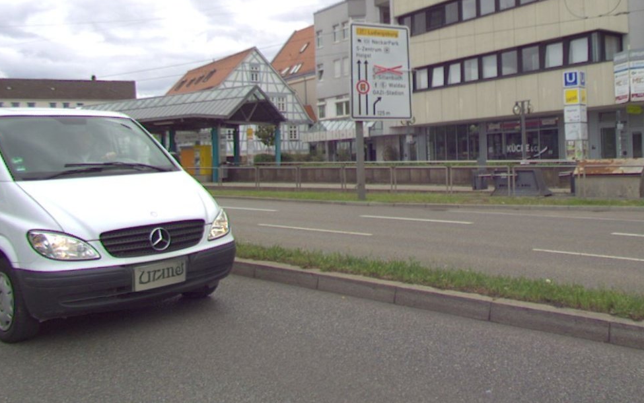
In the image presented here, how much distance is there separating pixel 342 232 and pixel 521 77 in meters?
27.2

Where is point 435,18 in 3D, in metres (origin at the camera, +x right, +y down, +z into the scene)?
(7.54, -11.81, 42.45)

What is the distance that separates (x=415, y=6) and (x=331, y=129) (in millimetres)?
15128

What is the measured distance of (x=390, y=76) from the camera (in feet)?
67.2

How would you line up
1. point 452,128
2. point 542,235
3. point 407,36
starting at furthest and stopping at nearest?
point 452,128 > point 407,36 > point 542,235

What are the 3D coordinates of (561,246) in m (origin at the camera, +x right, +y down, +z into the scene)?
(3.60, 0.67, 9.65)

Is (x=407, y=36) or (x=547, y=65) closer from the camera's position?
(x=407, y=36)

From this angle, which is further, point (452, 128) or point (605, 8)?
point (452, 128)

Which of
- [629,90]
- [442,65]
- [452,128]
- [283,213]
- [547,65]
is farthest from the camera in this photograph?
[452,128]

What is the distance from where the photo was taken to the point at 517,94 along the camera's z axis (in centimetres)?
3609

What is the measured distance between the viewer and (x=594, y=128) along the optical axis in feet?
113

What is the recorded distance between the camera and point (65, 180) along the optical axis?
242 inches

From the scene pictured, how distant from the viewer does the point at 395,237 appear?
11508mm

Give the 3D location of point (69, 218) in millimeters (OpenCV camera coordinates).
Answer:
(-2045, 121, 5688)

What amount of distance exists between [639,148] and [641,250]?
88.8ft

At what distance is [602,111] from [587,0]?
5.82 meters

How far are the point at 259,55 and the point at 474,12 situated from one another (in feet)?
91.6

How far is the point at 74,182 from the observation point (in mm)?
6132

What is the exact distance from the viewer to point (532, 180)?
65.8ft

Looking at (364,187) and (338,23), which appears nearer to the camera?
(364,187)

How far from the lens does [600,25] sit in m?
31.1

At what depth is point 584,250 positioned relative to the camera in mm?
9249

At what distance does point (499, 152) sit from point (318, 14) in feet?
76.1
